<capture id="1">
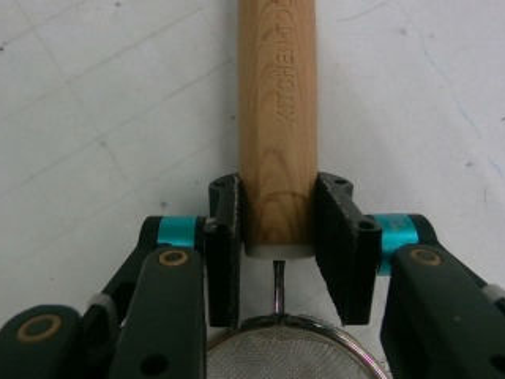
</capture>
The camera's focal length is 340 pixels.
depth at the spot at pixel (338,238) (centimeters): 7
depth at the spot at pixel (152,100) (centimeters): 11
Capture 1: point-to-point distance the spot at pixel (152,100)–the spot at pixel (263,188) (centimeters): 5
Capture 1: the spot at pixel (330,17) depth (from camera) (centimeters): 11
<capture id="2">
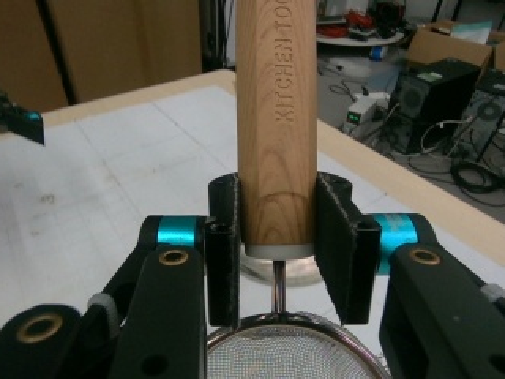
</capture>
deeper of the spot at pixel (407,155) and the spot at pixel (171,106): spot at pixel (407,155)
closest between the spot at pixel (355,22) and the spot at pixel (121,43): spot at pixel (121,43)
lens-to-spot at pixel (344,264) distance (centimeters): 8
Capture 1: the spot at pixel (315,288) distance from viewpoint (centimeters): 11
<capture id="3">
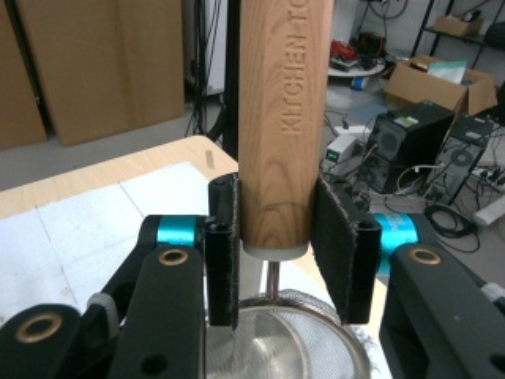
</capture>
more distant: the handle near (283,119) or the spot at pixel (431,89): spot at pixel (431,89)
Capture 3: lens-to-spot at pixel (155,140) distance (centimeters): 196
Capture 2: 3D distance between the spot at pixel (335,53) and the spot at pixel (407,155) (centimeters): 150
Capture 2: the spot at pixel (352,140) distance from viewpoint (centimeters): 51
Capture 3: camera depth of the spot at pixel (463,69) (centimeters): 230
